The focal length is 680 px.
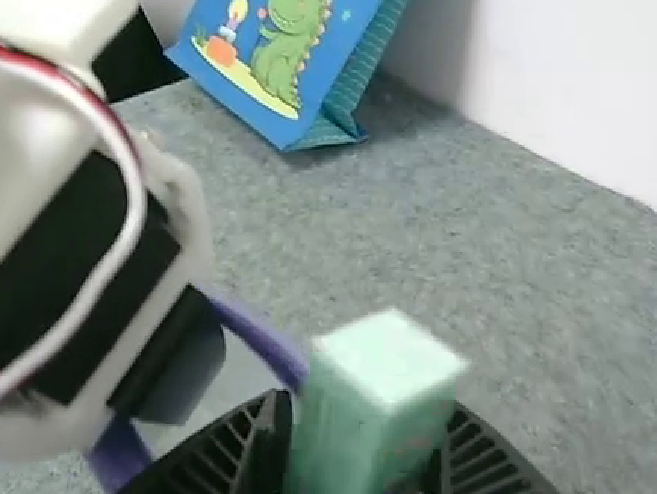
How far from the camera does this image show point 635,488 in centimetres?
31.4

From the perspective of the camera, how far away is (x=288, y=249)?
0.457 meters

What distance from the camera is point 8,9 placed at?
4.29 inches

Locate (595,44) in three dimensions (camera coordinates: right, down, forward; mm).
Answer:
(184, -139, 474)

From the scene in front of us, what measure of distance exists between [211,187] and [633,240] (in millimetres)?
303

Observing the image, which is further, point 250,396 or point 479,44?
point 479,44

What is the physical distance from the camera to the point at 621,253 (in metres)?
0.446

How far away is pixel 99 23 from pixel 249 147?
1.516ft

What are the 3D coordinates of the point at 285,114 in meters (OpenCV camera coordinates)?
(-0.034, -0.104, 0.545)

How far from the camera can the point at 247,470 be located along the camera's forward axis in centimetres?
10.6

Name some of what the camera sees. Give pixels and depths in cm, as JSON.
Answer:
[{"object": "mint-green block", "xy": [373, 372], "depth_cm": 10.3}]

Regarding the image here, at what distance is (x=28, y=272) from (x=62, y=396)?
21 millimetres

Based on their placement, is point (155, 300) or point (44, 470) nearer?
point (155, 300)

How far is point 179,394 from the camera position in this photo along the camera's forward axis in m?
0.133

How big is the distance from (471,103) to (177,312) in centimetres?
51.0

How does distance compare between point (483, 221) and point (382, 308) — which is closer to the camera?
point (382, 308)

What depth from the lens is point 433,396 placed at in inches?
4.04

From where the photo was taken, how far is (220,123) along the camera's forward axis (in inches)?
23.39
